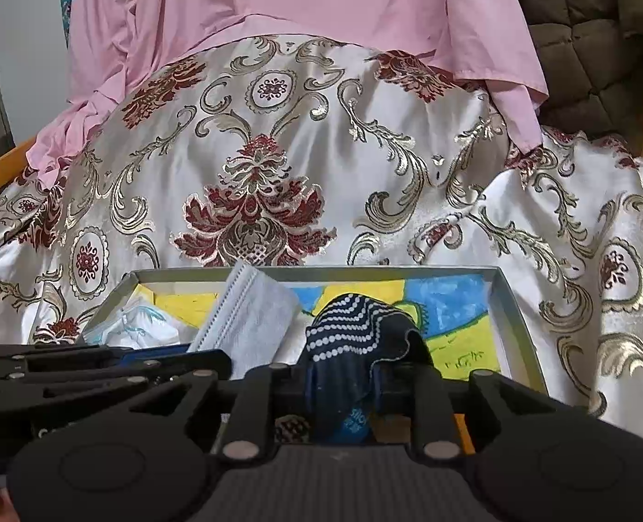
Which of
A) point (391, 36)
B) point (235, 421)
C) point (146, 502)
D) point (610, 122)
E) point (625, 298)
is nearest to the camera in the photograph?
point (146, 502)

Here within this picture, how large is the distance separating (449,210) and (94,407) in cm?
32.9

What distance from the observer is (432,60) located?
1.705 feet

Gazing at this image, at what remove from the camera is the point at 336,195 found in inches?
13.07

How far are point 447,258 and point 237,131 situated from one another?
0.259 metres

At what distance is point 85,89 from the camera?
0.696 m

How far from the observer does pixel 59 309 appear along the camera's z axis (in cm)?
29.5

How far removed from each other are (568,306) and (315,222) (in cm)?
25.2

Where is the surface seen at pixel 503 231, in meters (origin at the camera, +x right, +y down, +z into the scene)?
(0.163, -0.027, 0.277)

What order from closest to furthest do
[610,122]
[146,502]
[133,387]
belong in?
[146,502] → [133,387] → [610,122]

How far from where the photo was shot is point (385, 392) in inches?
3.54

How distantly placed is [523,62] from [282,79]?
0.317 meters

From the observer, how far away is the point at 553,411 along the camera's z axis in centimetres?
6.1

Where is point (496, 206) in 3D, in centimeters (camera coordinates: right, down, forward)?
(16.1, -5.1, 28.6)

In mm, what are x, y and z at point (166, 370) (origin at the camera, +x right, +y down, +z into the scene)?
(-66, 45, 129)

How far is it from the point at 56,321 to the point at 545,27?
717mm

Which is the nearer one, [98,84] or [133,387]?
[133,387]

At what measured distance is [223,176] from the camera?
348 mm

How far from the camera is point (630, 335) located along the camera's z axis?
0.462 ft

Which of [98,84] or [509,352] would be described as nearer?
[509,352]

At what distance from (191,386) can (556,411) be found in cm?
9.1

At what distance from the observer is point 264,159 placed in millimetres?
344
